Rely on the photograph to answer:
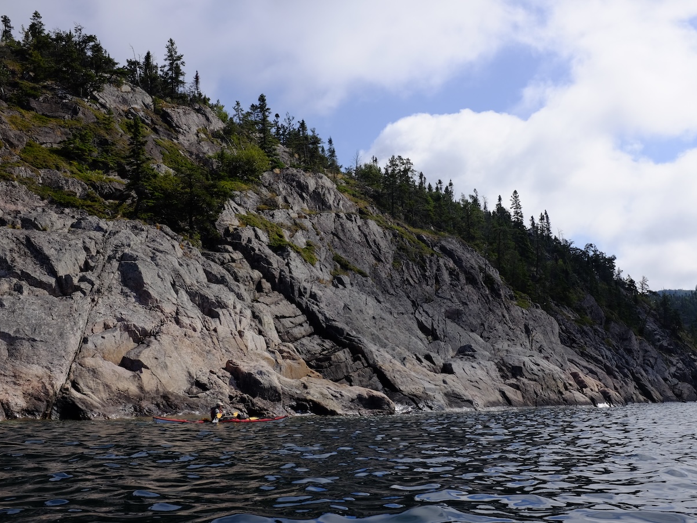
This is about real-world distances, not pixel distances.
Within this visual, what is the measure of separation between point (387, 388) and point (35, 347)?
89.1ft

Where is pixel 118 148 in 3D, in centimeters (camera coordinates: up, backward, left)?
(1490, -6474, 3036)

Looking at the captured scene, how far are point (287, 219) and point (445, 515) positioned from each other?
2330 inches

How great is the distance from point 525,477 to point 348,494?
493cm

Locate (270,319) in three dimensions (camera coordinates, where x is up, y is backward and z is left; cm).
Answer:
(-536, -4473, 710)

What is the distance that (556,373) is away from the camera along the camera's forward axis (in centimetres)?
6205

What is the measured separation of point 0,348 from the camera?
2714cm

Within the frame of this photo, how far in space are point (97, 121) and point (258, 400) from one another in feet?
179

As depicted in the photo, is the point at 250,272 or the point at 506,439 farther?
the point at 250,272

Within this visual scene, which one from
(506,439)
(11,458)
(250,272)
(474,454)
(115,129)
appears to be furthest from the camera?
(115,129)

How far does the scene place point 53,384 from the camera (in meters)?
26.9

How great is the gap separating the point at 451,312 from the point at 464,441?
167ft

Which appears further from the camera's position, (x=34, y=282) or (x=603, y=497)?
(x=34, y=282)

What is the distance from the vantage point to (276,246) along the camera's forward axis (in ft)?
184

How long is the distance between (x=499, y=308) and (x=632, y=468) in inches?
2619

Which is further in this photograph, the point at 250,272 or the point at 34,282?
the point at 250,272

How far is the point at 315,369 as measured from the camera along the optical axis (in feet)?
143

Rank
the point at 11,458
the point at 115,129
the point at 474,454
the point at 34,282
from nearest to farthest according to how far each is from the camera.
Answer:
the point at 11,458, the point at 474,454, the point at 34,282, the point at 115,129

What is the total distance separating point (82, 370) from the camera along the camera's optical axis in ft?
93.3

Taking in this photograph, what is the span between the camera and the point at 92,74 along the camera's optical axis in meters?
75.2

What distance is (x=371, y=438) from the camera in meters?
19.7

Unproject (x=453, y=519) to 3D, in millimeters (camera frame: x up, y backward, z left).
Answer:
(-4186, -7851, -1706)

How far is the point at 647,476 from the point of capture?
1203 centimetres
